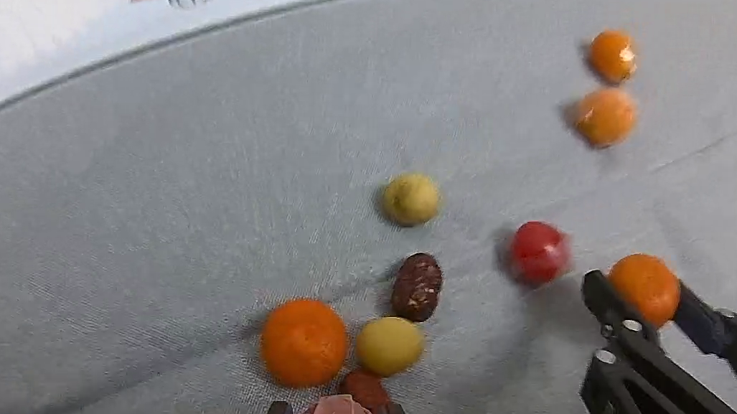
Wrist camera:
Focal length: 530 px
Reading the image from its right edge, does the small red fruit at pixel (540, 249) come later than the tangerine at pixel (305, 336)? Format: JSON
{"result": "no"}
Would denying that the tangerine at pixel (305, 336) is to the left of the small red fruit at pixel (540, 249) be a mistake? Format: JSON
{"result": "yes"}
